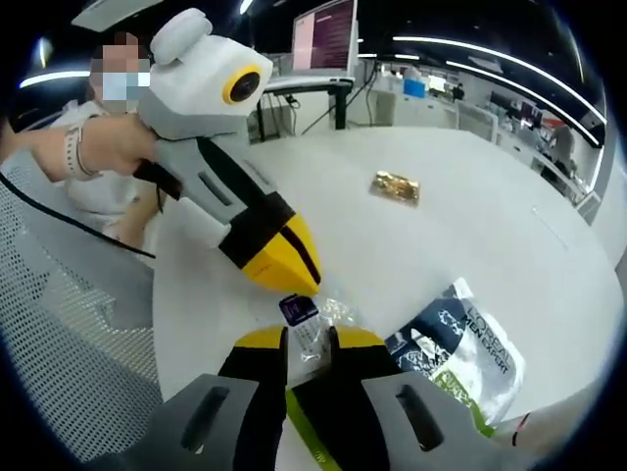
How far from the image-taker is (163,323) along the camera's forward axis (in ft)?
0.399

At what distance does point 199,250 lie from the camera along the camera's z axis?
0.586 ft

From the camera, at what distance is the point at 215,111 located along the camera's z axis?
9.5 cm

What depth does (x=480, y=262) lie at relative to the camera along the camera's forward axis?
155 mm

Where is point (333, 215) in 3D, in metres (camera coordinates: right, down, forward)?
(0.024, -0.022, 0.211)

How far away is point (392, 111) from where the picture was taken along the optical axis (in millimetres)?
2551

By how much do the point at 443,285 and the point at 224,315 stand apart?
0.562 ft

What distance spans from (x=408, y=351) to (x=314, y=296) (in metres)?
0.075

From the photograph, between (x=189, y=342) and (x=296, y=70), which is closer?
(x=189, y=342)

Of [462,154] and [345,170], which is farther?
[462,154]

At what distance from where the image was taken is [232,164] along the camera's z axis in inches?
5.11

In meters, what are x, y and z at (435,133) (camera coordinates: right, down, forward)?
(0.400, -0.328, 0.518)

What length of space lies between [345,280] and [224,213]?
9.9cm

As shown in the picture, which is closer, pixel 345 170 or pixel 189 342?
pixel 189 342

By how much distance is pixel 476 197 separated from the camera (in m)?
0.244

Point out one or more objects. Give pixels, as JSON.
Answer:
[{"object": "clear sachet", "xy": [312, 316]}]

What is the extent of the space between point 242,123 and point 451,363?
0.734ft

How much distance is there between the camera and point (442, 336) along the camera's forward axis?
109 mm
